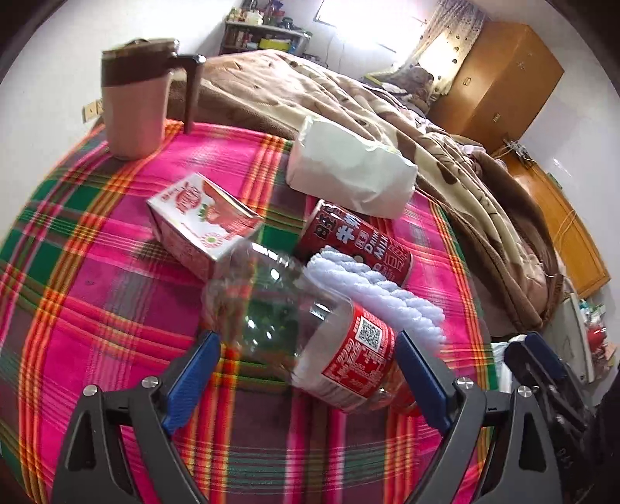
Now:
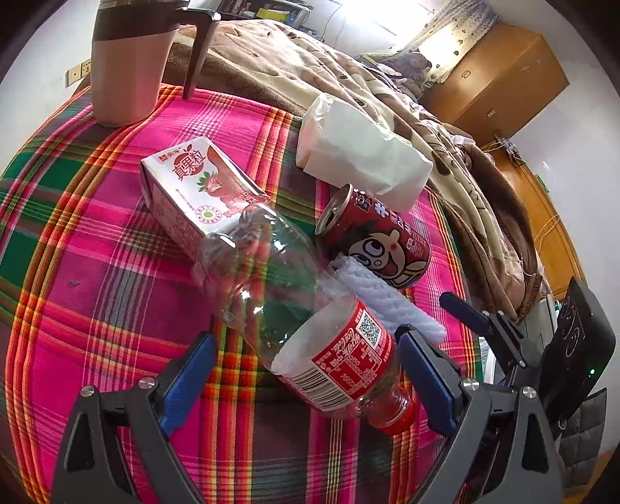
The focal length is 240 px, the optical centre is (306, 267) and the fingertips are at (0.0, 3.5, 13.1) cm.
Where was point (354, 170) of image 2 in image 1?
[337, 181]
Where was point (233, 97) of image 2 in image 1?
[231, 129]
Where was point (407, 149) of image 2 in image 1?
[391, 156]
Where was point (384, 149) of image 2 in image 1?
[366, 159]
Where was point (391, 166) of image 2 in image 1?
[375, 174]
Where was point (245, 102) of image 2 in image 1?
[241, 132]
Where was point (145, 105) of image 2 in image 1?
[153, 140]
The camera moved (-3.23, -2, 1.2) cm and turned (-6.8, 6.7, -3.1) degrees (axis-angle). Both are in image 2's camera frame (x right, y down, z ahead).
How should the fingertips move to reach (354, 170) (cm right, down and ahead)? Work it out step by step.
Same point in image 1: (337, 181)
Lens distortion: small
Corrected for the turn = (337, 181) rotated by (6.8, -6.7, 3.1) degrees = (315, 149)
Shift in x = 315 - 354 = -39 px
Pixels from centre = 315 - 306 = 9 px
Depth = (focal length * move right - pixels from centre * move ahead) / shift = (240 * (-3.23) - 9 * 1.2) / (-39) = (-775.2 - 10.8) / (-39) = -786 / (-39) = 20.2 cm
Right of the camera ~ 4.4 cm
Down from the camera ~ -8.9 cm
From the fingertips = (right, down, depth) - fingertips = (4.4, -8.9, 20.2) - (0.0, 3.5, 13.1) = (4.4, -12.4, 7.1) cm
Between the fingers? no
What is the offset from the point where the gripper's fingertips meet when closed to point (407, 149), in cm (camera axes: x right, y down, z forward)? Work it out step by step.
Same point in image 1: (391, 156)
Lens distortion: too large to triangulate
Depth by eye ~ 20.8 cm
Right of the camera ~ 10.4 cm
Down from the camera ~ -12.2 cm
From the fingertips = (right, down, depth) - fingertips = (10.4, -12.2, 20.8) - (0.0, 3.5, 13.1) = (10.4, -15.7, 7.7) cm
Between the fingers? no
